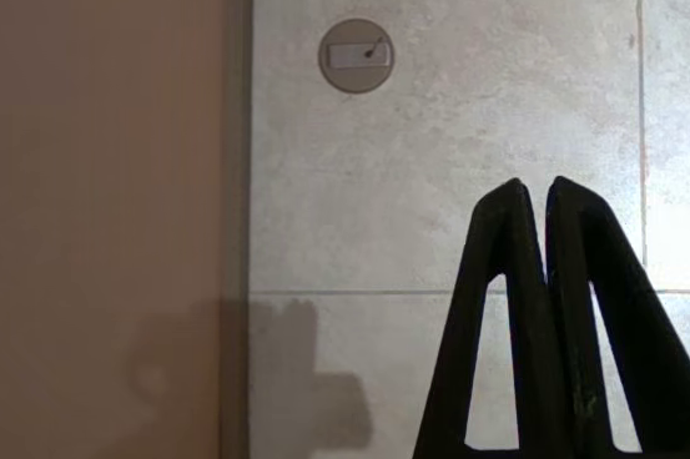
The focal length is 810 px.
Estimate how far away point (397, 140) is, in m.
0.627
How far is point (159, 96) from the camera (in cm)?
47.2
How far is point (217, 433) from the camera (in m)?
0.575
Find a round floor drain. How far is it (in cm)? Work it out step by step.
Location: (357, 45)
Opposite edges: (318, 56), (393, 56)
Size in the image = 393 - 318 = 75 px
Real size: about 5.8 cm
Depth = focal length * real size / size in the image = 810 * 5.8 / 75 = 62.6 cm
